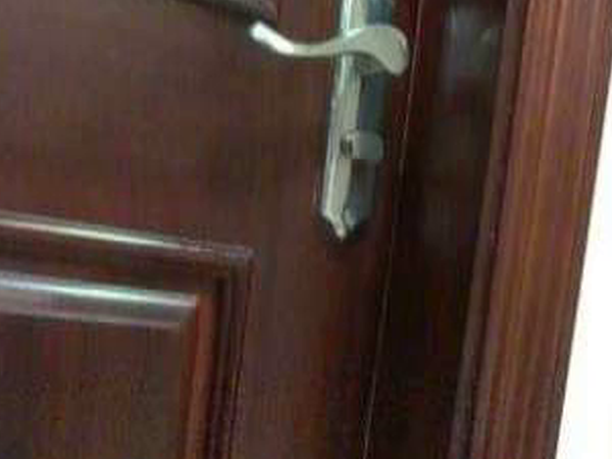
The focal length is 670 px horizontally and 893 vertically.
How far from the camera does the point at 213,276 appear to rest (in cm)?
47.1

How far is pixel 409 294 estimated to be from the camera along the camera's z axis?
0.504 m

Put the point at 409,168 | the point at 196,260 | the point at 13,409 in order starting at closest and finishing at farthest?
the point at 13,409 < the point at 196,260 < the point at 409,168

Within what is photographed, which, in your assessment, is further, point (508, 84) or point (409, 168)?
point (409, 168)

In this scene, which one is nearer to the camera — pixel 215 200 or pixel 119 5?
pixel 119 5

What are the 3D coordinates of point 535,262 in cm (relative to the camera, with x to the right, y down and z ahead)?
(14.9, 1.6, 44.2)

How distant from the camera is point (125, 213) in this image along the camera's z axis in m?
0.441

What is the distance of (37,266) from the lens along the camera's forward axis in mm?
422

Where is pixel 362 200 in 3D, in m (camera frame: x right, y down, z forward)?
(0.041, -0.017, 0.504)

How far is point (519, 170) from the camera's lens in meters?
0.439

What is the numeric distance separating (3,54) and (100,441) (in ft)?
0.659

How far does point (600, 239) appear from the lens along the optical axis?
0.493 m

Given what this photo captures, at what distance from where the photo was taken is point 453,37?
48.7cm

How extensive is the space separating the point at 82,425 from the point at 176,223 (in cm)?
12.1

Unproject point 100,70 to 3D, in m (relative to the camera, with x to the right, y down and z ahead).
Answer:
(-0.134, -0.078, 0.427)

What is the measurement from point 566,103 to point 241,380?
263mm

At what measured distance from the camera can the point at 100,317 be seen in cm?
44.0

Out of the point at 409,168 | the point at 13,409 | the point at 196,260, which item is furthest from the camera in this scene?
the point at 409,168

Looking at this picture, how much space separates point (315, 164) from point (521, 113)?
0.145 m

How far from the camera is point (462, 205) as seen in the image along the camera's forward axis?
469mm

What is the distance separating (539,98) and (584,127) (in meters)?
0.035

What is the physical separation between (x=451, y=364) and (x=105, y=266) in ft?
0.795

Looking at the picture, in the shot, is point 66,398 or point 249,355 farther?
point 249,355
